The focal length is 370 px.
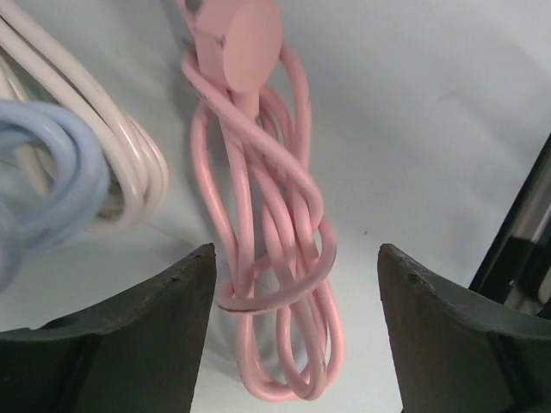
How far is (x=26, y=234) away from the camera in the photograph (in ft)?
0.417

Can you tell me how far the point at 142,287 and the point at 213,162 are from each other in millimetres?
94

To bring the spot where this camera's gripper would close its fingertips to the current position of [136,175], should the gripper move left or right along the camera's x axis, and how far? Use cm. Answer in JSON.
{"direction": "left", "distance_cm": 6.1}

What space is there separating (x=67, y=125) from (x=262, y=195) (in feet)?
0.283

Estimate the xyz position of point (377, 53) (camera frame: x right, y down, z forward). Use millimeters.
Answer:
(56, -84, 199)

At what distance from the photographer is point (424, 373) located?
0.093 m

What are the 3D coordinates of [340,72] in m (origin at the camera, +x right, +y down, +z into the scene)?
(0.035, -0.071, 0.195)

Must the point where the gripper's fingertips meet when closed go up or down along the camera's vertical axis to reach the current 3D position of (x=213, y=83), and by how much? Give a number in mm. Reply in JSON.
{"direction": "up", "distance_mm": 67}

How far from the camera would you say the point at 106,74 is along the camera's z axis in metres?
0.171

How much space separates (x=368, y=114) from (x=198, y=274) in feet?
0.427

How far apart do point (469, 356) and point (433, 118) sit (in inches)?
6.77

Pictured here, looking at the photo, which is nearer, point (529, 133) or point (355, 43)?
point (355, 43)

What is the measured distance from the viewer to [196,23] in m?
0.134

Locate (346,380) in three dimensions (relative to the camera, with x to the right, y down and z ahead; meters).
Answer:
(0.042, 0.102, 0.214)

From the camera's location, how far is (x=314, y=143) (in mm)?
195

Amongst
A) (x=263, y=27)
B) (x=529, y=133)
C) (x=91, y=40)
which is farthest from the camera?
(x=529, y=133)

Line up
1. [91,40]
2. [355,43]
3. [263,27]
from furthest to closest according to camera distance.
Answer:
1. [355,43]
2. [91,40]
3. [263,27]

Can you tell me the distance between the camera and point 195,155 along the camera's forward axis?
0.546 feet

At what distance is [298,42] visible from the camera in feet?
0.620

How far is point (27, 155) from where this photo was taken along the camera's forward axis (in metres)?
0.142

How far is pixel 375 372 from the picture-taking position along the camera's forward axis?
21.8 centimetres

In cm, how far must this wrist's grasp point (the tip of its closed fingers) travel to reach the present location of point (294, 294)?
2.1

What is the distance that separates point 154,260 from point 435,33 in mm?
196

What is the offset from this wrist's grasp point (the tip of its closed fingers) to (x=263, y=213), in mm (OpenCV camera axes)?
(-14, -16, 22)

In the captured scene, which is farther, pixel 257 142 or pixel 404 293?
pixel 257 142

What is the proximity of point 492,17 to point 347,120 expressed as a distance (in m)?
0.113
